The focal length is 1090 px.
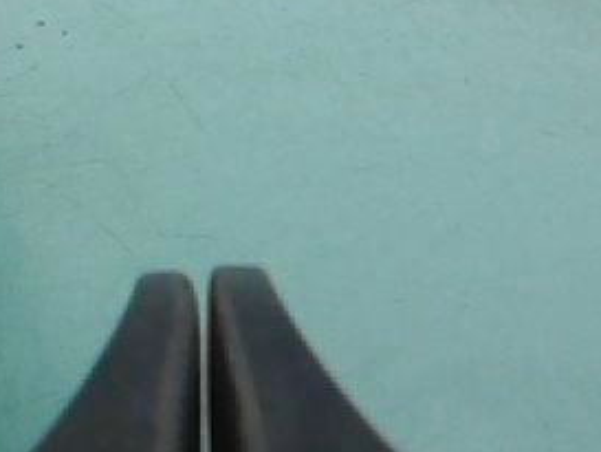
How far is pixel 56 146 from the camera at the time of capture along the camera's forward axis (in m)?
0.347

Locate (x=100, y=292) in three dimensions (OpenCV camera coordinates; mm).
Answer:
(-57, 19, 314)

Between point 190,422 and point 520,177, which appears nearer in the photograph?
point 190,422

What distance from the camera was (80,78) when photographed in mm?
366

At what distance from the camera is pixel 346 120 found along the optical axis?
0.358 metres

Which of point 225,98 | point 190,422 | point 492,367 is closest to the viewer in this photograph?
point 190,422

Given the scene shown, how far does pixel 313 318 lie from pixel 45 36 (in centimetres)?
14.8

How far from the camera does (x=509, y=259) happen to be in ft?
1.070

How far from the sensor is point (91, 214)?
13.04 inches

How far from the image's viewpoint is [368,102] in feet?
1.191

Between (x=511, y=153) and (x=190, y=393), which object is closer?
(x=190, y=393)

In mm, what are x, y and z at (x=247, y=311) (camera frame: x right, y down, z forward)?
(-5, 8, 105)

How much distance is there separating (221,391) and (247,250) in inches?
8.92

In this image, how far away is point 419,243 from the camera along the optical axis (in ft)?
1.078

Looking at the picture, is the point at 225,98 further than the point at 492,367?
Yes

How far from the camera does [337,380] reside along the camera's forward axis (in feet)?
0.986

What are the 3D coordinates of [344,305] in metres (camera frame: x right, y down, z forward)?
(0.012, 0.022, 0.314)

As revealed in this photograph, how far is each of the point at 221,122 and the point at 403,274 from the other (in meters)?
0.080

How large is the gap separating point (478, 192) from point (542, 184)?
2.0 cm

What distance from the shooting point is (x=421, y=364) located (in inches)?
11.97

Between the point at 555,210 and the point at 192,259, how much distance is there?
109mm

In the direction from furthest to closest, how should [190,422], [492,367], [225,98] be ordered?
[225,98] > [492,367] > [190,422]
